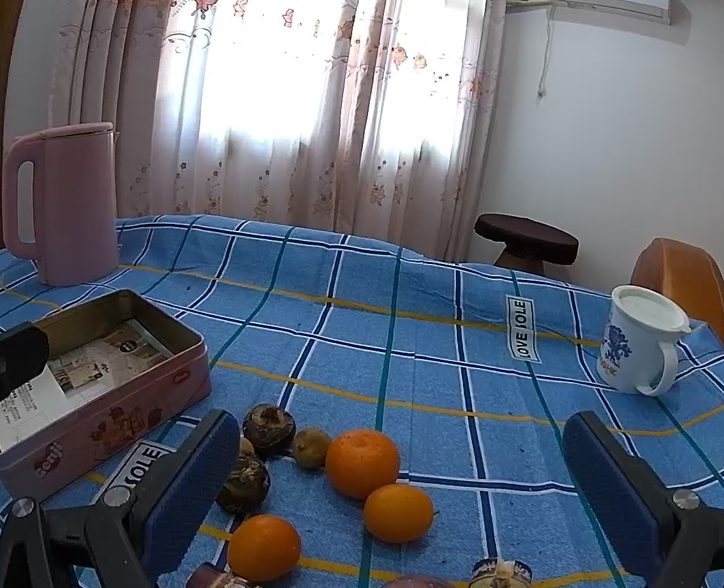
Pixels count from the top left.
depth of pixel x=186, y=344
~0.311 m
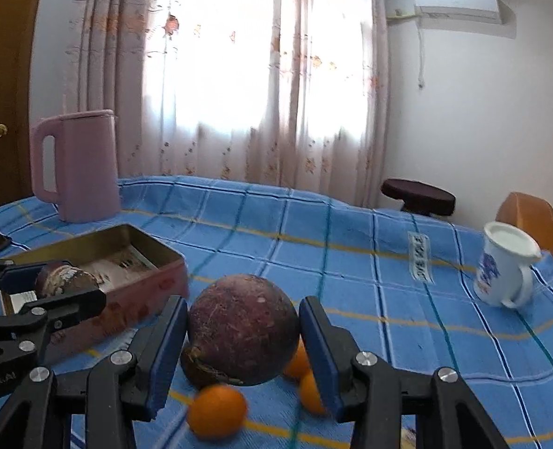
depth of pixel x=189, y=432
~0.148 m
